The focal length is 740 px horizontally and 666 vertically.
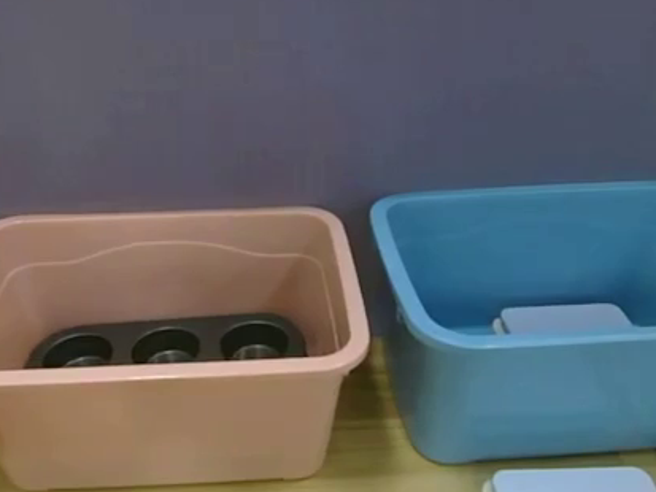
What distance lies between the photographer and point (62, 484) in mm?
587

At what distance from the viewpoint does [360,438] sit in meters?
0.668

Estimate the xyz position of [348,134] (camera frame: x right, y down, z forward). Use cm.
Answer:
(1.6, -10.6, 63.6)

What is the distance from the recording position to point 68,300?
67.3cm

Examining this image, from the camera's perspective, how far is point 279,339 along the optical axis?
70.3cm

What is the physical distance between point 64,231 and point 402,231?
297mm

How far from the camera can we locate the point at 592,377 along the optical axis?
0.593m

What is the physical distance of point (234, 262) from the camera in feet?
2.221

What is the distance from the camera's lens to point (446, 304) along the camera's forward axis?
75.0 centimetres

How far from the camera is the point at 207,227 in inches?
25.36

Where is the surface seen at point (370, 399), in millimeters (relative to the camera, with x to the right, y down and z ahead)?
(39, 164, 715)

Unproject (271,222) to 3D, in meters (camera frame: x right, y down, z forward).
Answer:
(-0.050, -0.023, 0.654)

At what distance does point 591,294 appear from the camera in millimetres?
777
